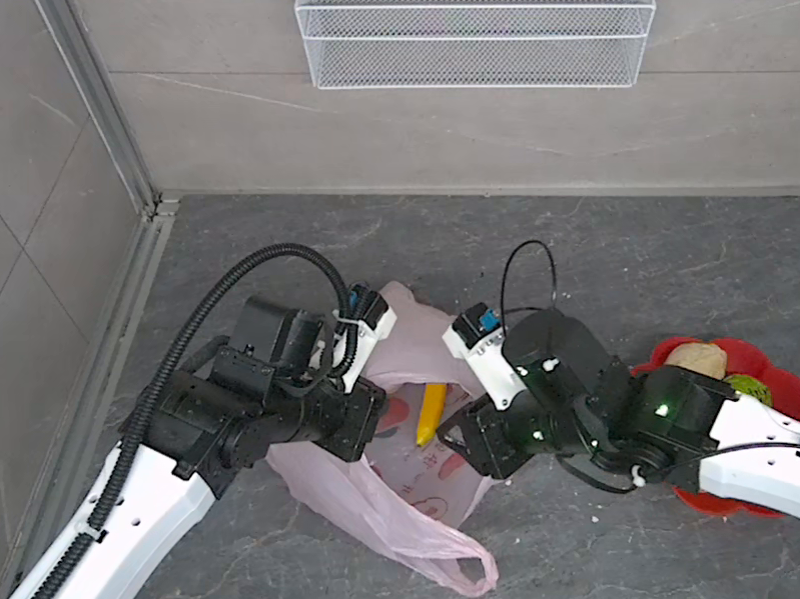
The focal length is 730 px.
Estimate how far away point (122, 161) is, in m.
1.184
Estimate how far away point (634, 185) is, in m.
1.270
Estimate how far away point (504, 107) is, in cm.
116.4
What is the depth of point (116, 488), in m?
0.463
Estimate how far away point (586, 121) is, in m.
1.166
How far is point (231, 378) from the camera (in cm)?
55.4
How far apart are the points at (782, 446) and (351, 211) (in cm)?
86.2
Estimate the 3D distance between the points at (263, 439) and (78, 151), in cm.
73.0
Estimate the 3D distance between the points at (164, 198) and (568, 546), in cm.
87.1
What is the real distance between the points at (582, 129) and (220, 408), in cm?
81.5
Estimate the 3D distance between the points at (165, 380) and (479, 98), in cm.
74.8
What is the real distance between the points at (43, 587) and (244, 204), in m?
0.855
